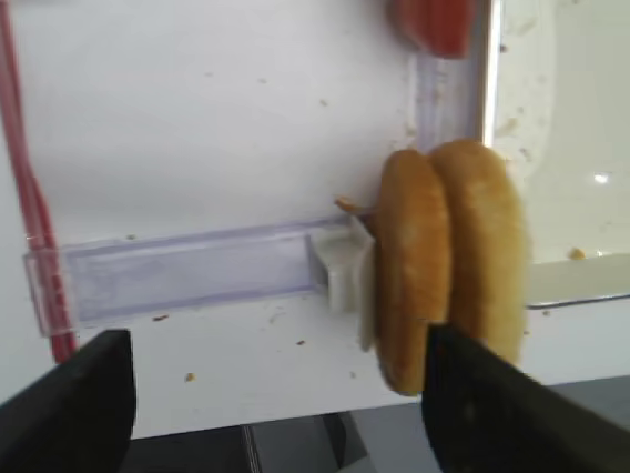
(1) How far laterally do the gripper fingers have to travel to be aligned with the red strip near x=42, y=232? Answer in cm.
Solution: left: 10.0
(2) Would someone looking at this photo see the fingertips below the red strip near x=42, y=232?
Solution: yes
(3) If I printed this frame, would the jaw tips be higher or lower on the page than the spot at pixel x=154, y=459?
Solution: higher
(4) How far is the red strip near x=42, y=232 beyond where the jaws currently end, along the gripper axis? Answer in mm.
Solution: 118
